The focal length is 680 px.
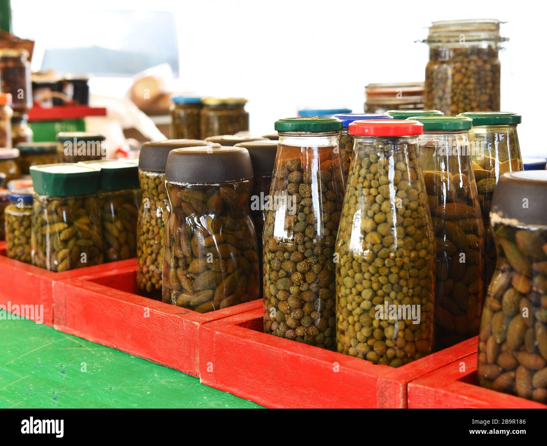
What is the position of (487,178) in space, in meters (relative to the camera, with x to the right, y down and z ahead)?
(0.29, -0.06, 0.91)

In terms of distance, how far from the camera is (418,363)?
760 mm

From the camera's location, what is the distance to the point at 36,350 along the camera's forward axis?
1053 mm

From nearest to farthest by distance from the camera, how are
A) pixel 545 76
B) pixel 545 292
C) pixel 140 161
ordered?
pixel 545 292
pixel 140 161
pixel 545 76

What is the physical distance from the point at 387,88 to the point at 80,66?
3496 mm

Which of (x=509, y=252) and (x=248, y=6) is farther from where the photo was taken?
(x=248, y=6)

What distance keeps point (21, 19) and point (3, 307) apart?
3496 millimetres

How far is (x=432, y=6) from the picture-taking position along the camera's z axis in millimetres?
2979

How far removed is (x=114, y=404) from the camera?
2.79 ft

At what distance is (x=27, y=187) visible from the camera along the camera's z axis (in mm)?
1392

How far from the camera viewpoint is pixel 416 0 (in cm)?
300

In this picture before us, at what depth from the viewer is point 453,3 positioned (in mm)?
2857

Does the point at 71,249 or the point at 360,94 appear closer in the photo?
the point at 71,249

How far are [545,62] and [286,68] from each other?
1.61 m

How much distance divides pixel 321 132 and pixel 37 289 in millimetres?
624

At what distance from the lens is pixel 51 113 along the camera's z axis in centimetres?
252

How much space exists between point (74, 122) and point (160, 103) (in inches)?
45.0

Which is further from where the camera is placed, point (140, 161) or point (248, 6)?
point (248, 6)

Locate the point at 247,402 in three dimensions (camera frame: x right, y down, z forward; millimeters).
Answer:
(-33, 224, 846)

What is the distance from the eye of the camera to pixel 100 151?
1536 millimetres

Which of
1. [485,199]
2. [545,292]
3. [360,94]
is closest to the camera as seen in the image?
[545,292]

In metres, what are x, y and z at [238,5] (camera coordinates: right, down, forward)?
(-0.21, -1.33, 4.17)

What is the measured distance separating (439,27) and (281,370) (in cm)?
101
